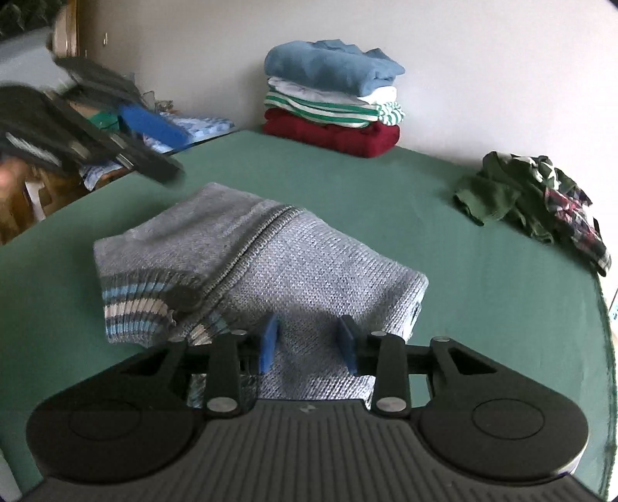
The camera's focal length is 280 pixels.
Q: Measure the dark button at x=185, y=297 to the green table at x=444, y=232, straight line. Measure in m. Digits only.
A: 0.301
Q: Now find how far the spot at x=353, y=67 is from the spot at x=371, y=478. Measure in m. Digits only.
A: 0.506
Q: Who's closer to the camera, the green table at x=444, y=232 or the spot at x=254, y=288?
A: spot at x=254, y=288
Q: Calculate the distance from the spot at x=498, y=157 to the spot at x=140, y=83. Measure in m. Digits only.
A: 1.490
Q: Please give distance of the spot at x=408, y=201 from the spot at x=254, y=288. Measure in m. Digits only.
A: 0.295
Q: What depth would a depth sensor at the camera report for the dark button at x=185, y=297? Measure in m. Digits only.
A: 0.163
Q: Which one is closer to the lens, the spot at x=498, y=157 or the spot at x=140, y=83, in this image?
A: spot at x=498, y=157
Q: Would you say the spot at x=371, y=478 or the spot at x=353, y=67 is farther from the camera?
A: spot at x=353, y=67
